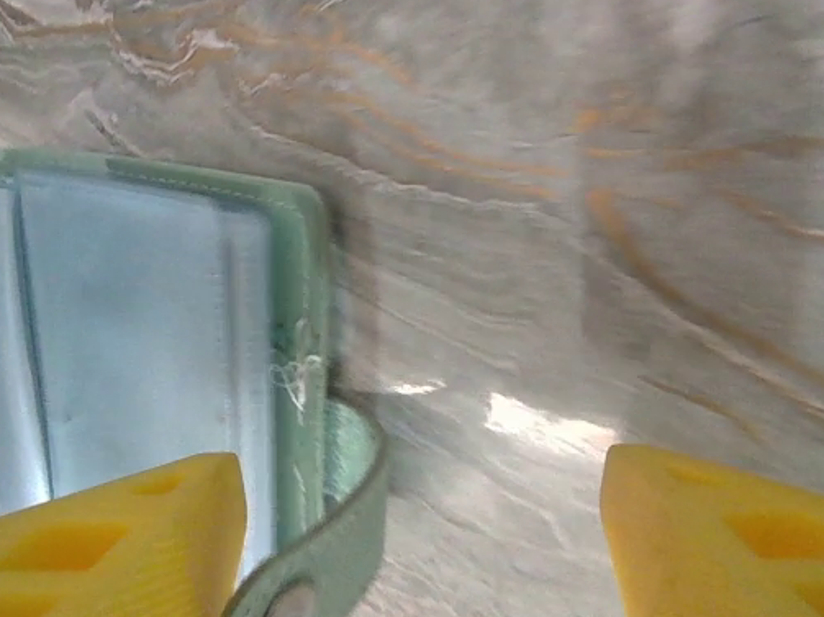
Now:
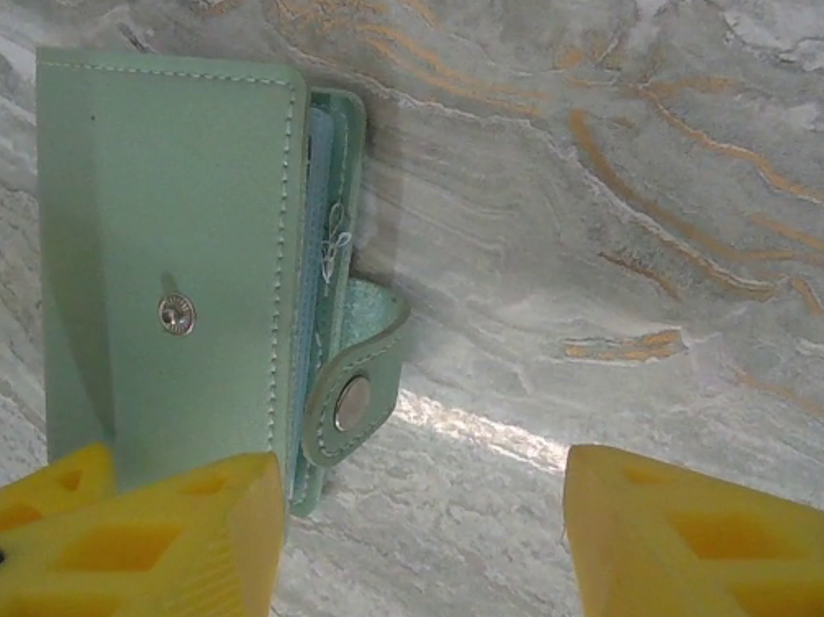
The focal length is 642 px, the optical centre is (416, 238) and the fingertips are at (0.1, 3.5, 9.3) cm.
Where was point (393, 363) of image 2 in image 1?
[358, 542]
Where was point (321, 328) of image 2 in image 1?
[300, 460]
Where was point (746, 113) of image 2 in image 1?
out of view
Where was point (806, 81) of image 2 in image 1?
out of view
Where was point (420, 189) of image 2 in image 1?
[410, 291]
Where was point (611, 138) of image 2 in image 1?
[648, 225]
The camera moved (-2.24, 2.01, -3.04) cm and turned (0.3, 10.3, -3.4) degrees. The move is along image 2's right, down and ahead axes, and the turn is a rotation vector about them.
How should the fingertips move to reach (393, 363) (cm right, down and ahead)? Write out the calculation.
Same point in image 1: (358, 542)
Lens distortion: small
Corrected for the turn = (358, 542) rotated by (-0.3, -10.3, 3.4) degrees = (219, 550)
Shift in y = 550 - 363 = 187 px
Pixels from centre = 550 - 238 = 312 px
Depth = (focal length * move down - pixels from centre * move ahead) / shift = (642 * 2.01 - 312 * (-3.04)) / 187 = (1290.42 - (-948.48)) / 187 = 2238.9 / 187 = 12.0 cm
Right of the camera = (x - centre x) * depth / focal length = (393 - 416) * 12.0 / 642 = -0.4 cm
Down from the camera = (y - centre y) * depth / focal length = (363 - 238) * 12.0 / 642 = 2.3 cm
From the fingertips = (right, down, depth) - fingertips = (-0.4, 2.3, 12.0) - (0.1, 3.5, 9.3) = (-0.5, -1.2, 2.7) cm
Between the fingers? no
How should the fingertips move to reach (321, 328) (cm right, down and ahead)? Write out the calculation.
Same point in image 1: (300, 460)
Lens distortion: small
Corrected for the turn = (300, 460) rotated by (-0.3, -10.3, 3.4) degrees = (161, 464)
Shift in x = 161 - 321 = -160 px
Pixels from centre = 161 - 416 = -255 px
Depth = (focal length * move right - pixels from centre * move ahead) / shift = (642 * (-2.24) - (-255) * (-3.04)) / (-160) = (-1438.08 - 775.2) / (-160) = -2213.28 / (-160) = 13.8 cm
Right of the camera = (x - centre x) * depth / focal length = (321 - 416) * 13.8 / 642 = -2.0 cm
Down from the camera = (y - centre y) * depth / focal length = (328 - 238) * 13.8 / 642 = 1.9 cm
From the fingertips = (right, down, depth) - fingertips = (-2.0, 1.9, 13.8) - (0.1, 3.5, 9.3) = (-2.1, -1.6, 4.5) cm
Between the fingers? no
